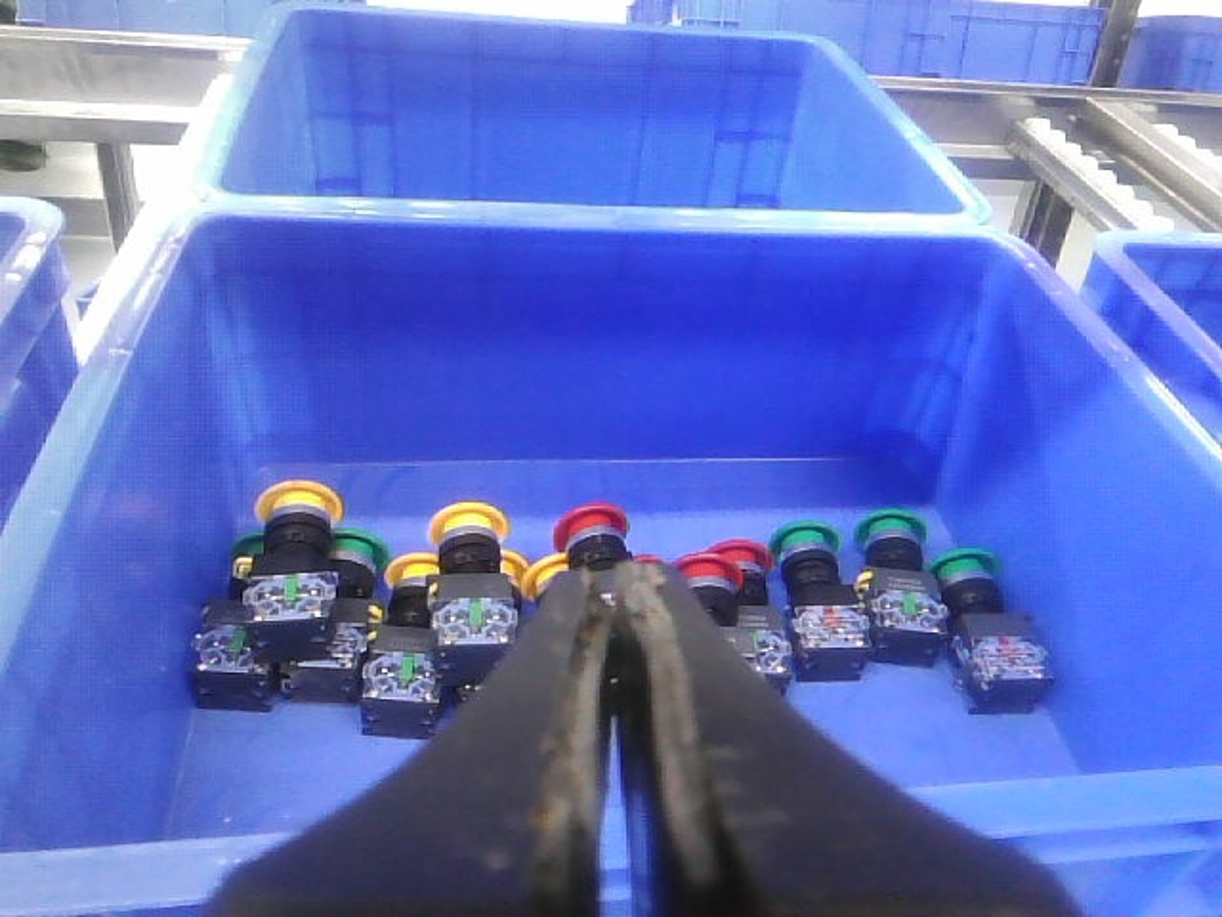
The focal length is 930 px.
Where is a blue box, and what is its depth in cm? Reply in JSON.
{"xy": [367, 104], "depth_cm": 73.3}
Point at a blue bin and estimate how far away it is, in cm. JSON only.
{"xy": [35, 348], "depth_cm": 39.4}
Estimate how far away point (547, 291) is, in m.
0.485
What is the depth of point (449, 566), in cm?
42.9
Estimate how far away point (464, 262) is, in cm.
46.9
